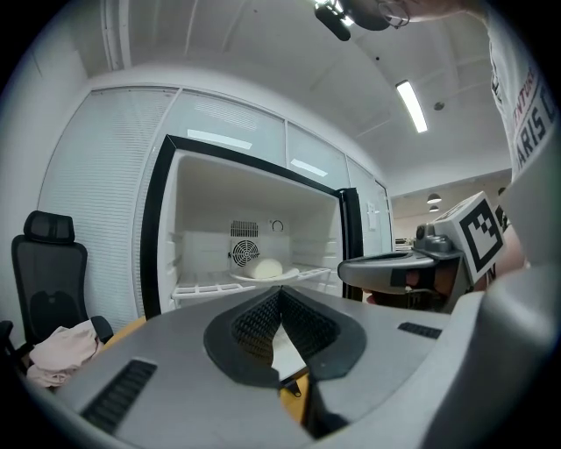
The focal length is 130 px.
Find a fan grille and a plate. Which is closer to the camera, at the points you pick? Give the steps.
Fan grille: at (244, 252), depth ≈ 35.9 cm
Plate: at (283, 276), depth ≈ 25.4 cm
Comparison: 25.4 < 35.9
Closer: plate
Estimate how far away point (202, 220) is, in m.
0.315
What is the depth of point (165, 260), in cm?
12.0
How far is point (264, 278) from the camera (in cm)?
23.5
